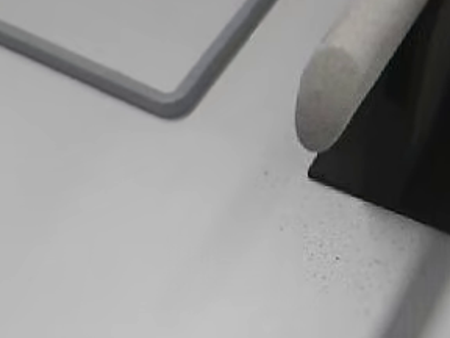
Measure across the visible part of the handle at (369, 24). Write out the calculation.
Physical span ≈ 2.1 cm
Edge pixels: (345, 8), (398, 43)
Span in pixels = √((398 − 345)² + (43 − 8)²) = 64 px
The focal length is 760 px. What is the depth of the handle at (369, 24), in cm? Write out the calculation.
Distance from the camera = focal length × physical span / span in pixels = 760 × 2.1 / 64 = 24.9 cm
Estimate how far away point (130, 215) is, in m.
0.385
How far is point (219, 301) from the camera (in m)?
0.359
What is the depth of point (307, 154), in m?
0.397
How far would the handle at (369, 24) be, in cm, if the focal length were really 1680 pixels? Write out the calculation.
Distance from the camera = focal length × physical span / span in pixels = 1680 × 2.1 / 64 = 55.1 cm
